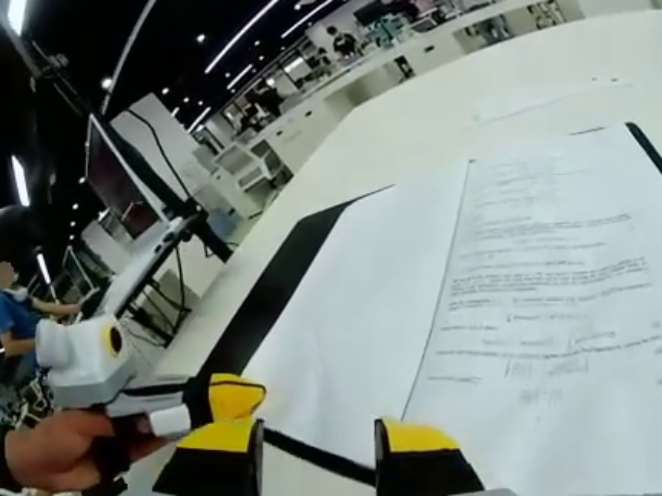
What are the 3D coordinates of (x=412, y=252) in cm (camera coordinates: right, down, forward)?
(6.9, 0.3, 26.9)

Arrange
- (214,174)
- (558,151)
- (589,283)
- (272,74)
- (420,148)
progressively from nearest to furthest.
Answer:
(589,283) → (558,151) → (420,148) → (214,174) → (272,74)

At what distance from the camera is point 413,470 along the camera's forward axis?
0.233ft

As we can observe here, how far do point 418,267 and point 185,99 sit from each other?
5730 mm

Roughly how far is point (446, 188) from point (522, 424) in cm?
24.4

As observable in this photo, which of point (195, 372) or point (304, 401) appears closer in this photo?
point (304, 401)

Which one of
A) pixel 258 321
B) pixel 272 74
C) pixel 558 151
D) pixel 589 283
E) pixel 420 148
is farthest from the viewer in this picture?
pixel 272 74

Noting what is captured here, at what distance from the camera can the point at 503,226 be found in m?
0.219

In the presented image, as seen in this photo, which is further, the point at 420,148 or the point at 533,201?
the point at 420,148

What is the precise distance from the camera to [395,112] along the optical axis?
2.293ft

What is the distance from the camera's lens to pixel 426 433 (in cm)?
8.9

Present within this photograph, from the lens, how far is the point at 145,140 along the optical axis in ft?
12.830

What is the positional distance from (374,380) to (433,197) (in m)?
0.197

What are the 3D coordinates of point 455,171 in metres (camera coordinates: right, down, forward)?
(0.132, -0.084, 0.323)

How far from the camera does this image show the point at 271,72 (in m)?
4.923

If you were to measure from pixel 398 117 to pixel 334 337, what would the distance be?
1.829 ft

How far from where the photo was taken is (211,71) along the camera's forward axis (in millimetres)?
4700

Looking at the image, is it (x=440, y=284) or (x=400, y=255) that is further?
(x=400, y=255)

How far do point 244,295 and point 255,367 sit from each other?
17.1cm

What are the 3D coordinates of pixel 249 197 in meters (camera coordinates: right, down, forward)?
(-0.881, -0.566, 3.457)

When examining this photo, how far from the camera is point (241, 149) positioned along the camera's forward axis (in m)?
3.083

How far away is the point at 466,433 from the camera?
0.127 metres

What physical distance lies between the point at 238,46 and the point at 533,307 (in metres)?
5.946
